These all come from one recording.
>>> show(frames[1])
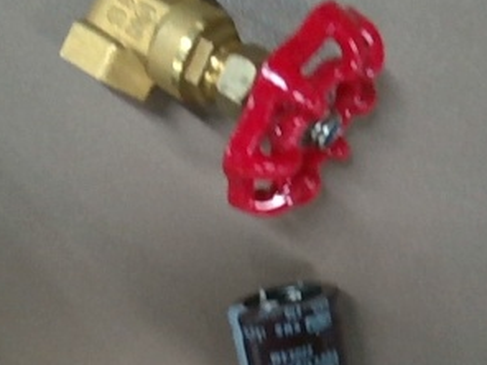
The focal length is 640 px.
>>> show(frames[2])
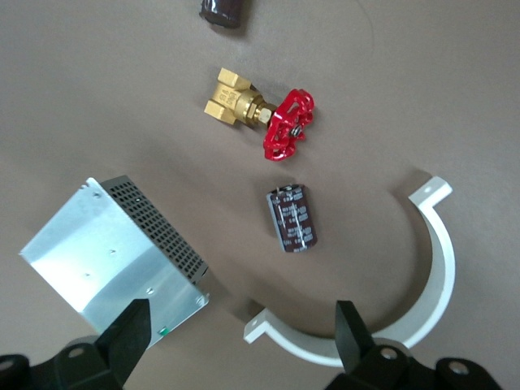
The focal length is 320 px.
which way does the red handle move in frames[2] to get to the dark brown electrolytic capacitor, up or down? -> Up.
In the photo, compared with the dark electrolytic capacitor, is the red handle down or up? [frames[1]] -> Up.
